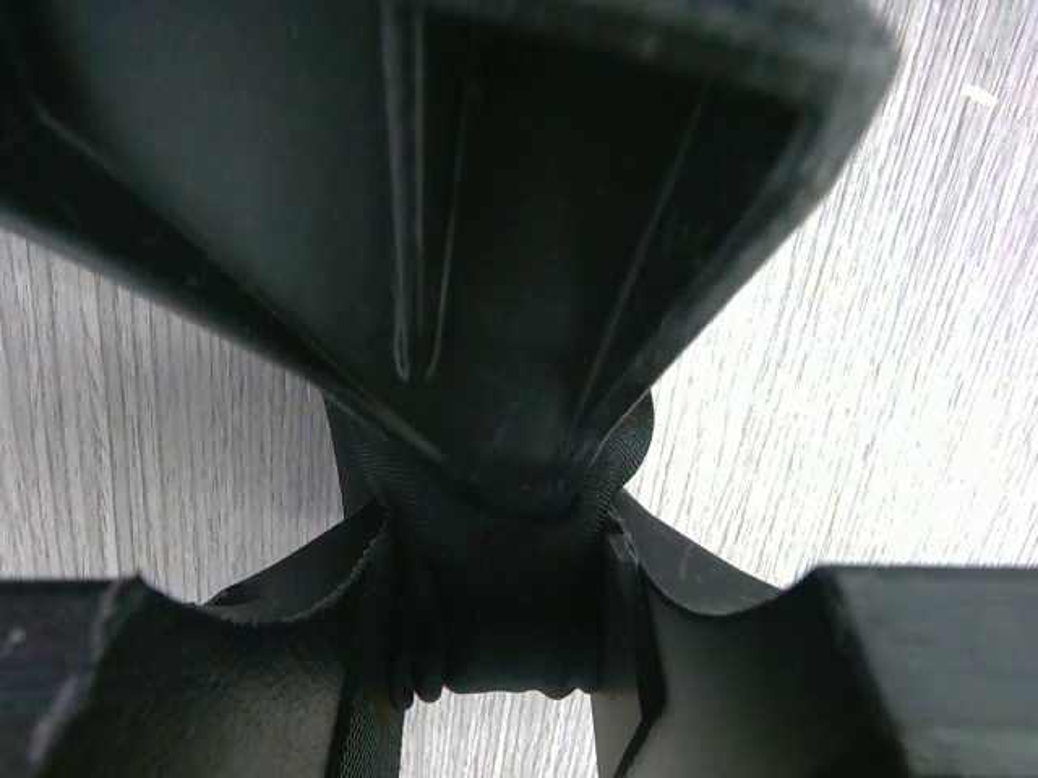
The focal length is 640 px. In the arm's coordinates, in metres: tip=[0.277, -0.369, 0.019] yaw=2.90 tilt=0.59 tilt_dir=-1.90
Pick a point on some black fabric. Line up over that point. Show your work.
Black fabric: pixel (498, 592)
Spot straight below the gripper: (506, 470)
Offset right in the image: about -0.003 m
Offset up in the image: about -0.004 m
Image right, in the arm's axes = (cos(yaw), sin(yaw)) = (cos(2.90), sin(2.90)) = (-0.971, 0.239)
Image up, in the arm's axes = (-sin(yaw), cos(yaw)) = (-0.239, -0.971)
Move = offset right * image right + offset up * image up = -0.003 * (-0.971, 0.239) + (-0.004) * (-0.239, -0.971) = (0.004, 0.003) m
Goal = tip + move = (0.277, -0.369) + (0.004, 0.003) = (0.281, -0.366) m
Length of the move = sqrt(0.004^2 + 0.003^2) = 0.005 m
Lined up to begin with (within 0.02 m)? 0.005 < 0.02, so yes
